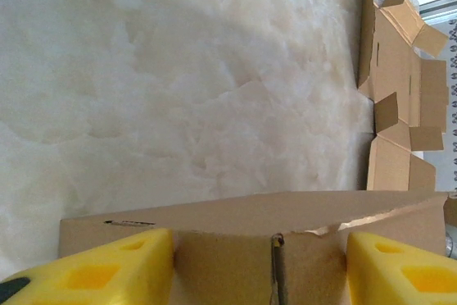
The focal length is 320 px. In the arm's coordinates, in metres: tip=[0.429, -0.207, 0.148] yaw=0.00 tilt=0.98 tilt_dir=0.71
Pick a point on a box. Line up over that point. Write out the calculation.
Box: pixel (260, 258)
Spot straight below the gripper: (259, 247)
Gap right in the image ~ -0.014 m
Gap up in the image ~ 0.002 m
Image right, in the arm's axes = (cos(yaw), sin(yaw)) = (cos(0.00), sin(0.00)) = (1.000, 0.000)
Image up, in the arm's axes = (-sin(yaw), cos(yaw)) = (0.000, 1.000)
Move = gap right * image right + gap up * image up = -0.014 * (1.000, 0.000) + 0.002 * (0.000, 1.000) = (-0.014, 0.002) m
Goal = tip + move = (0.429, -0.207) + (-0.014, 0.002) = (0.415, -0.205) m
Length of the move = sqrt((-0.014)**2 + 0.002**2) = 0.014 m
Lined up before the move (within 0.02 m)? 0.014 < 0.02, so yes
